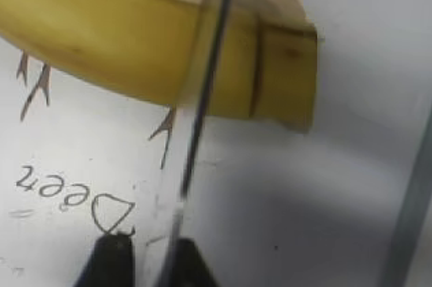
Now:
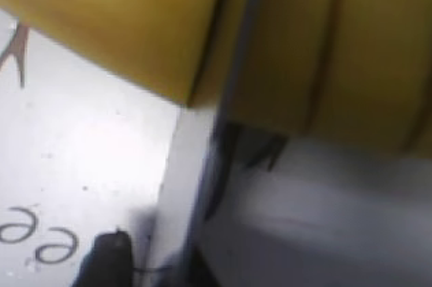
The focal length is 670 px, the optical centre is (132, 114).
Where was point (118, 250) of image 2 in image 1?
on the gripper
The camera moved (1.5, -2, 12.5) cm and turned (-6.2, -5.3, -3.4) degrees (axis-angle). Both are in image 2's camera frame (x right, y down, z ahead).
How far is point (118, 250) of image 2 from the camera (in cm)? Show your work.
In image 1: it moves with the camera, so can't triangulate
Estimated depth ≈ 11.4 cm
